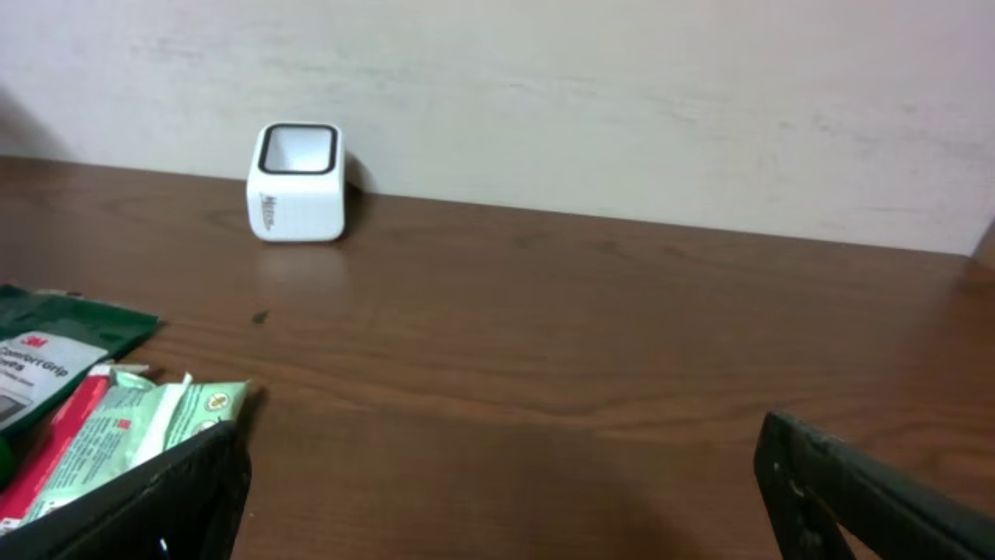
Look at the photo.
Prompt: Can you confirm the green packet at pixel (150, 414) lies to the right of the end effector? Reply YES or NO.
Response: NO

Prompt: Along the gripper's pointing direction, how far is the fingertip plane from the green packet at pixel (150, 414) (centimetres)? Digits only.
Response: 14.1

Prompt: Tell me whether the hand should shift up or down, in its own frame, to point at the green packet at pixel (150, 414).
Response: down

